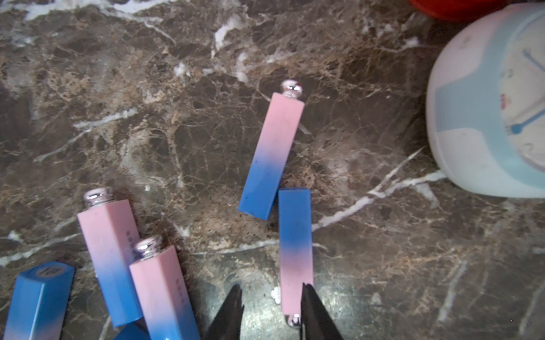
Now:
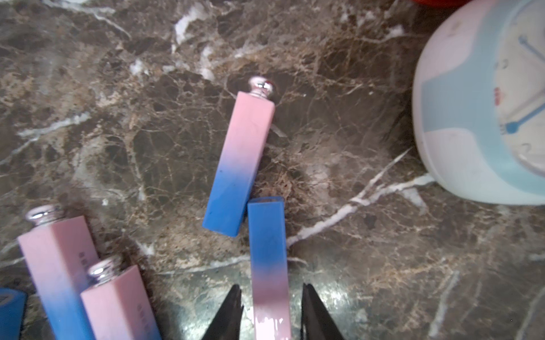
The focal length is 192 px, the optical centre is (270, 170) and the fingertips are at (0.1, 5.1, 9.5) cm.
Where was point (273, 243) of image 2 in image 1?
[300, 228]
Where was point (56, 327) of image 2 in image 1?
[107, 295]
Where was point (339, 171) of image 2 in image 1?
[358, 166]
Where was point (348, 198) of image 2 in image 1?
[365, 191]
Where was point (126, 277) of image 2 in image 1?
[166, 255]
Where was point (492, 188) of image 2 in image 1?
[499, 182]
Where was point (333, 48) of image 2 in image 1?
[355, 56]
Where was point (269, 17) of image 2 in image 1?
[298, 28]
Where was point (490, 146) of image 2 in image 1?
[497, 144]
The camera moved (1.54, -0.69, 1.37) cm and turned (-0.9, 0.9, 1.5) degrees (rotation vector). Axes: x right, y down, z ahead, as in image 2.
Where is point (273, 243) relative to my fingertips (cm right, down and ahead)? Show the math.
Same point in image 1: (300, 228)
Lens distortion: small
With the camera's turn undone = (300, 228) rotated by (0.9, -0.9, -1.5) degrees = (298, 224)
Shift in x = 298 - 273 = 25 px
Pixels from centre = 298 - 270 = 28 px
Depth = (focal length * move right - pixels from centre * move ahead) / shift = (192 * 1.54 - 28 * 1.37) / 25 = (295.68 - 38.36) / 25 = 257.32 / 25 = 10.3 cm
Right of the camera: about 0.2 cm
Down from the camera: about 3.7 cm
From the fingertips = (right, down, depth) - fingertips = (0.2, 3.7, 10.3) - (0.1, 5.1, 9.5) = (0.1, -1.4, 0.8) cm
Would closing now pinch that exact spot? maybe
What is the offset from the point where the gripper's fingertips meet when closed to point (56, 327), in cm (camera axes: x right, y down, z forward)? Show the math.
Same point in image 1: (107, 295)
Lens distortion: small
With the camera's turn undone = (107, 295) rotated by (0.9, -0.9, -1.5) degrees = (107, 297)
Shift in x = 107 - 56 = 51 px
Pixels from centre = 107 - 270 = -163 px
Depth = (focal length * move right - pixels from centre * move ahead) / shift = (192 * 1.54 - (-163) * 1.37) / 51 = (295.68 - (-223.31)) / 51 = 518.99 / 51 = 10.2 cm
Right of the camera: about -11.4 cm
Down from the camera: about 7.8 cm
From the fingertips = (right, down, depth) - fingertips = (-11.4, 7.8, 10.2) - (0.1, 5.1, 9.5) = (-11.5, 2.7, 0.7) cm
Would closing now pinch that exact spot? no
